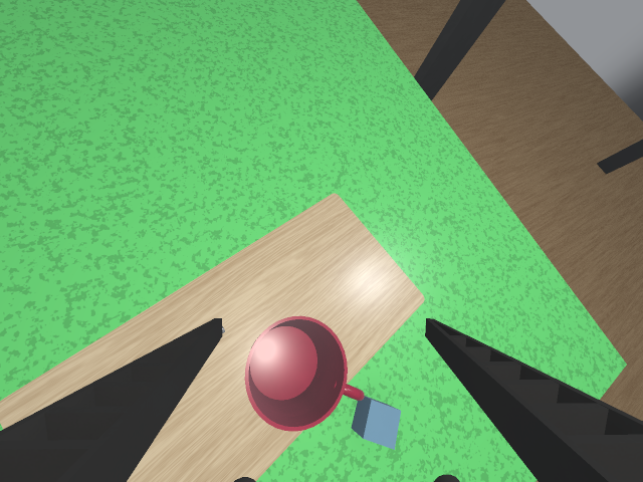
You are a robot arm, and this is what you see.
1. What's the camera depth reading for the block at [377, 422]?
Roughly 29.2 cm from the viewpoint.
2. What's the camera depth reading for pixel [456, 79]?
Roughly 225.1 cm from the viewpoint.
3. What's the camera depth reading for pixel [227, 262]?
Roughly 35.2 cm from the viewpoint.
